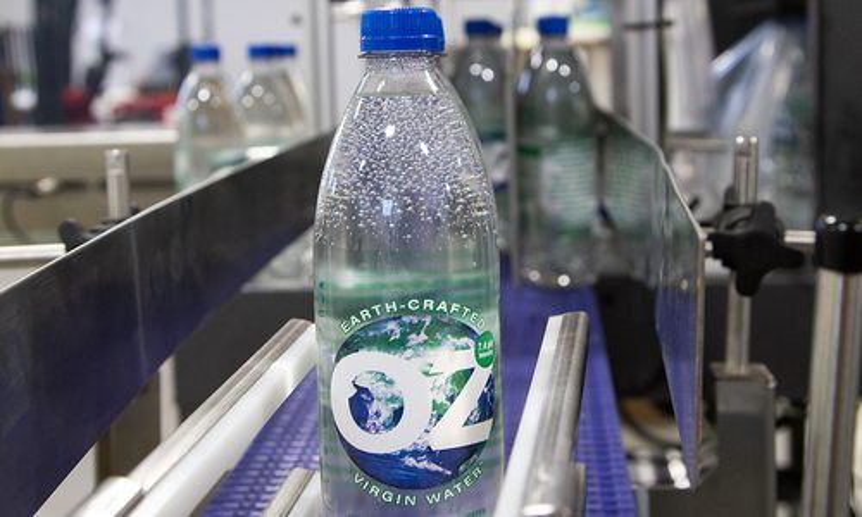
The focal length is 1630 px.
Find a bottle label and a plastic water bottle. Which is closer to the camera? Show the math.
Bottle label: at (414, 398), depth ≈ 60.9 cm
Plastic water bottle: at (555, 162), depth ≈ 115.3 cm
Comparison: 60.9 < 115.3
Answer: bottle label
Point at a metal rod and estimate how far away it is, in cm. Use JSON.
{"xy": [733, 295], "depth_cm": 81.8}
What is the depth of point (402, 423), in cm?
61.1
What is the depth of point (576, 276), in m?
1.233
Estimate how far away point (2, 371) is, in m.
0.585
